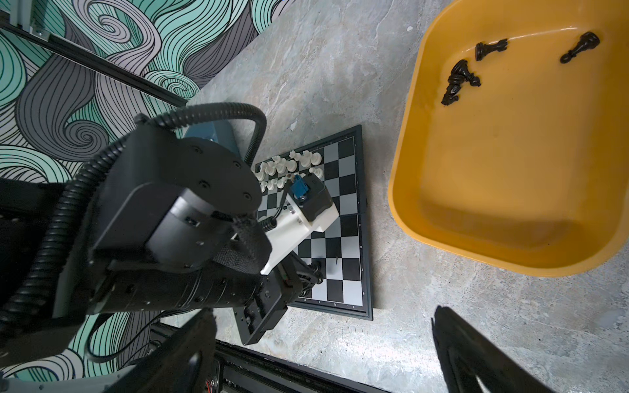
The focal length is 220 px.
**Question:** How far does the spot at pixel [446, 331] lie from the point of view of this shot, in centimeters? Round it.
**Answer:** Roughly 8 cm

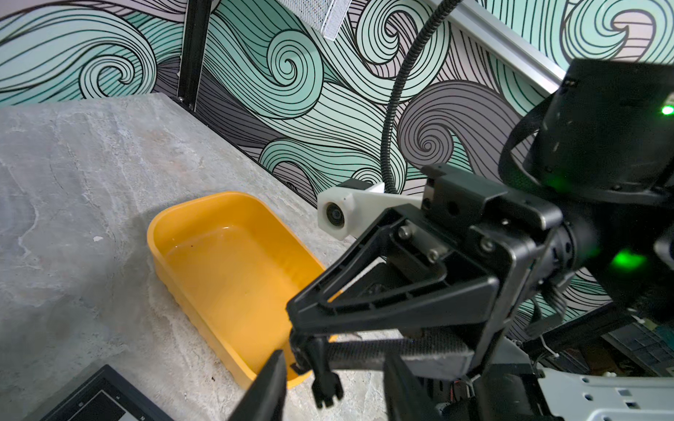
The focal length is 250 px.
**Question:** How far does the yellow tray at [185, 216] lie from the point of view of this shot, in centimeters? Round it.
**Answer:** Roughly 32 cm

